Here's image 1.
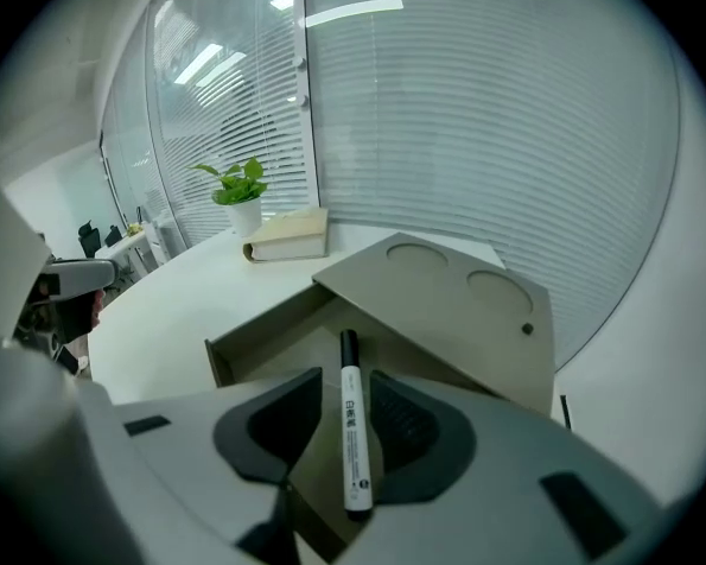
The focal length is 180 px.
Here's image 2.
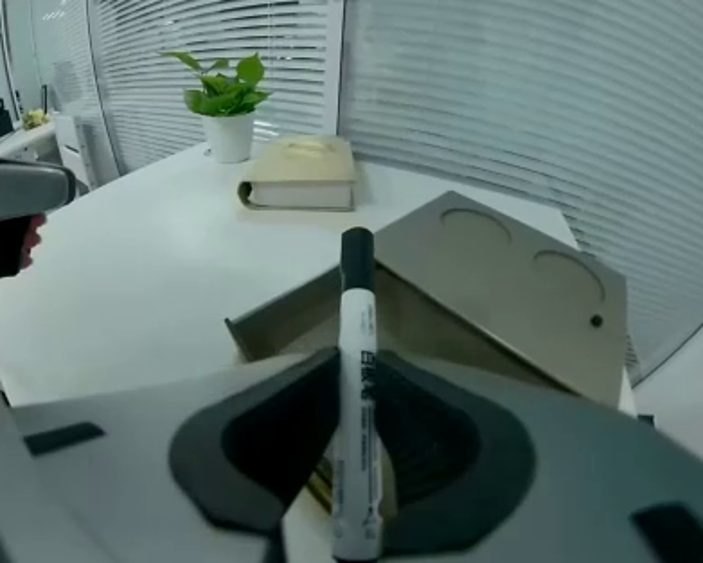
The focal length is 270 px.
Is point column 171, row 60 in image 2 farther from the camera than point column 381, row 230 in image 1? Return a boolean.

true

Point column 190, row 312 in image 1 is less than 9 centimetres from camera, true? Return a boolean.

false

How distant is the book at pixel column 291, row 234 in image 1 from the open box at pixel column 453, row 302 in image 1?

about 27.4 centimetres

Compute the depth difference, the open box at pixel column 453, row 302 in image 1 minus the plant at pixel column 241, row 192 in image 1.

about -22.3 centimetres

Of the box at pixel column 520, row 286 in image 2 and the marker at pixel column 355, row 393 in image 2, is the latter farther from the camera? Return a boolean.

false

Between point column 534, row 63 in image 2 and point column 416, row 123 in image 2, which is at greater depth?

point column 416, row 123 in image 2

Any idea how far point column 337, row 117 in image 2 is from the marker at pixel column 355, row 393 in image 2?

about 49.8 centimetres

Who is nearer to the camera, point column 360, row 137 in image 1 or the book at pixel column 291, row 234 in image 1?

the book at pixel column 291, row 234 in image 1

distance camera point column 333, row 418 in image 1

about 11.8 centimetres

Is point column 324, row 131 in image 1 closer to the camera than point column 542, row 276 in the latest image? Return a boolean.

false

